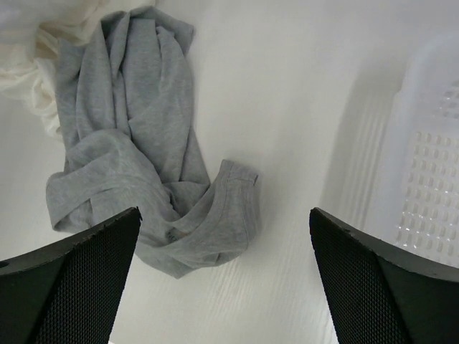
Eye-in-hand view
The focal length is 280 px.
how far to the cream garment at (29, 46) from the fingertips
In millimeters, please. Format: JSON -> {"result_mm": 349}
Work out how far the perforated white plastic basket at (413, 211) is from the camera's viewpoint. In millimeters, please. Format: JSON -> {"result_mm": 292}
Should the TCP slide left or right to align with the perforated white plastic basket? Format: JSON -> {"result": "right"}
